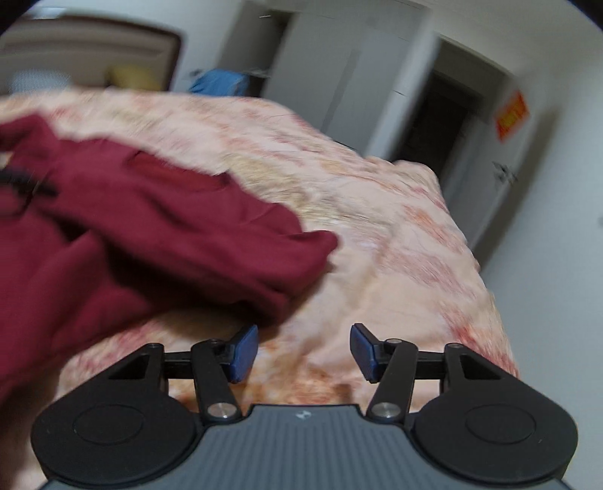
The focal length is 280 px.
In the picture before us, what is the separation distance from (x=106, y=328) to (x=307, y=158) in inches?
26.61

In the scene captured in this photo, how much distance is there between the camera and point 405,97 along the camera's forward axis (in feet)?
7.299

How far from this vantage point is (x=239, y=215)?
0.971ft

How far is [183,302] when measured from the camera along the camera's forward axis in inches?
6.97

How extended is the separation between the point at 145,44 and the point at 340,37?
1860 millimetres

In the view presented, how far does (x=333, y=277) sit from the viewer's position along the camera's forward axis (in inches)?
10.27

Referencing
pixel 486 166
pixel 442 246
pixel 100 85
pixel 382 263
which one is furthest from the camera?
pixel 486 166

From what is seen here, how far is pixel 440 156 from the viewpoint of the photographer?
11.952 feet

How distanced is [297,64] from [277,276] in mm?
3024

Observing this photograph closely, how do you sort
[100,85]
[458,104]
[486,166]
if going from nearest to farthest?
1. [100,85]
2. [486,166]
3. [458,104]

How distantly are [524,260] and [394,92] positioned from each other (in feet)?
6.203

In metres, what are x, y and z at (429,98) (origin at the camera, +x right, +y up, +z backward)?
(1.855, 2.410, -3.346)

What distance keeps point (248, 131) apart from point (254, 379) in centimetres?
90.5

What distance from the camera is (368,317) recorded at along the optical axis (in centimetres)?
23.1

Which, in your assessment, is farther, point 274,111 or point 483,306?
point 274,111

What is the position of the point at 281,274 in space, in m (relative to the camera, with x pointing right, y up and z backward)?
(-0.016, -0.010, -0.198)

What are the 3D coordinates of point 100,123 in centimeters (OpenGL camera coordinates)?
(-46.9, 31.5, -45.8)

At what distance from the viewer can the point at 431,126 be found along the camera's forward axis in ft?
11.580

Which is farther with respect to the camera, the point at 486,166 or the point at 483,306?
the point at 486,166

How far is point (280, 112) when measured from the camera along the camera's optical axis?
1.477 metres

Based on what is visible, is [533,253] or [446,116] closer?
[533,253]

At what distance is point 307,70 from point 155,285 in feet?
9.782

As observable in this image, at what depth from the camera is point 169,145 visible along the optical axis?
461mm
